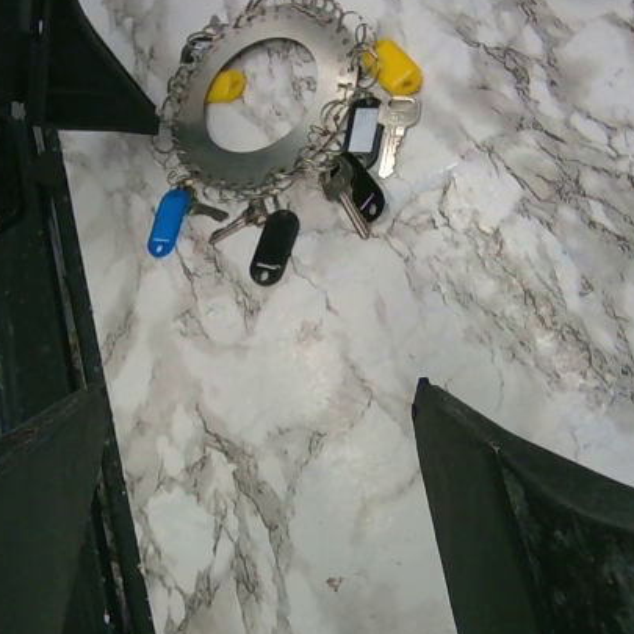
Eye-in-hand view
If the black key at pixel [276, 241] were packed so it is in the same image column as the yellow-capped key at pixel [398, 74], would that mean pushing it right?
yes
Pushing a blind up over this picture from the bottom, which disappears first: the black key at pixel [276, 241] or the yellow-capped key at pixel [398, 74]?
the black key
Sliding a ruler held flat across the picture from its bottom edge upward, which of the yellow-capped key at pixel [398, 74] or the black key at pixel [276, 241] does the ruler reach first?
the black key
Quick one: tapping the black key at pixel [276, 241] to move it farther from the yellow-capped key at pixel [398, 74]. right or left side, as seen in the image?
right
